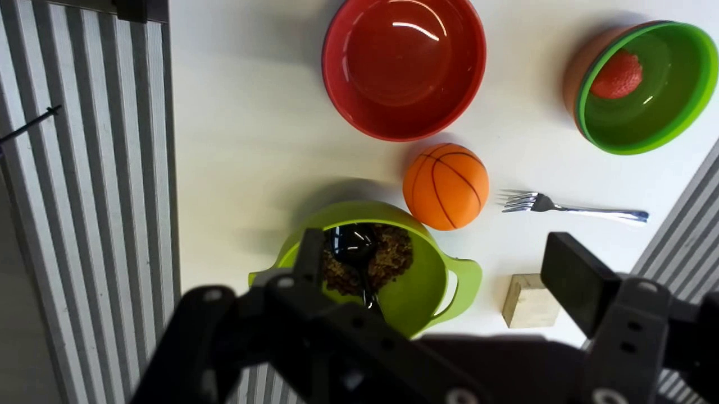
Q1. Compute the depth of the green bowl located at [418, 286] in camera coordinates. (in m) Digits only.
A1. 0.486

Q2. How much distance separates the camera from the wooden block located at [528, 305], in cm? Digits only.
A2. 54.6

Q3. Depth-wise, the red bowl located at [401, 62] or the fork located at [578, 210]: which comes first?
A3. red bowl

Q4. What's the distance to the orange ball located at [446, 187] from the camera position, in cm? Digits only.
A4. 39.1

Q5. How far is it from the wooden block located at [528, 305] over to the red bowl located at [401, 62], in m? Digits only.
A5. 0.359

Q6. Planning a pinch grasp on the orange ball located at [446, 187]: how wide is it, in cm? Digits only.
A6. 8.6

